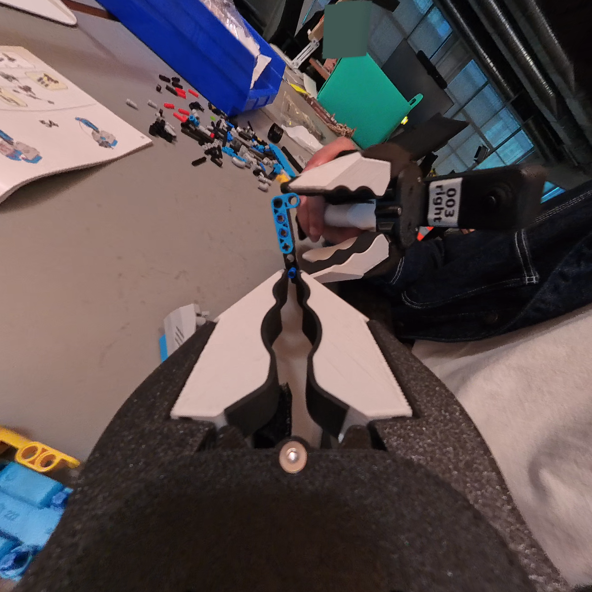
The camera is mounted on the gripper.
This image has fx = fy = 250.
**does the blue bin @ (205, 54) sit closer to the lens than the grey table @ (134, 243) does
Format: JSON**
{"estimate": false}

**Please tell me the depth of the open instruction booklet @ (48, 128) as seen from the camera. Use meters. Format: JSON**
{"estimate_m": 0.202}

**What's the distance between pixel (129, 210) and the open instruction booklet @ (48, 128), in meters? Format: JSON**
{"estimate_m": 0.085}

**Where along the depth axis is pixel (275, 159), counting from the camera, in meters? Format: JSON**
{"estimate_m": 0.473}

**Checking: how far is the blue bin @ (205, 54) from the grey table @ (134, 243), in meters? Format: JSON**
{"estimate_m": 0.387}

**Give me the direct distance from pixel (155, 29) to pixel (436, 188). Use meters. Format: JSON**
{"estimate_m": 0.495}

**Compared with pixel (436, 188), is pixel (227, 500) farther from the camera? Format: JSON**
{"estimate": false}

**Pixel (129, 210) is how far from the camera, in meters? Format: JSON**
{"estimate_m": 0.216}

